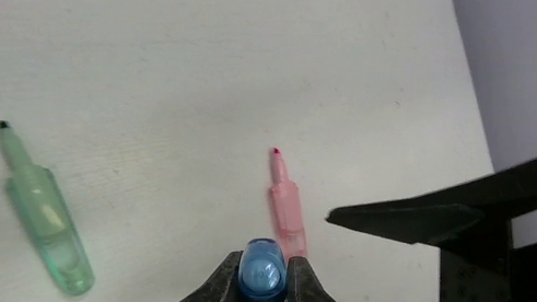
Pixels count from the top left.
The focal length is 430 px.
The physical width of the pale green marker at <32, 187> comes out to 1.1 in.
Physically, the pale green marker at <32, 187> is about 4.6 in in length.
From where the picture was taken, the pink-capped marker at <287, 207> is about 15.1 in away.
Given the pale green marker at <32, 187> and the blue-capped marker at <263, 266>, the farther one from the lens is the pale green marker.
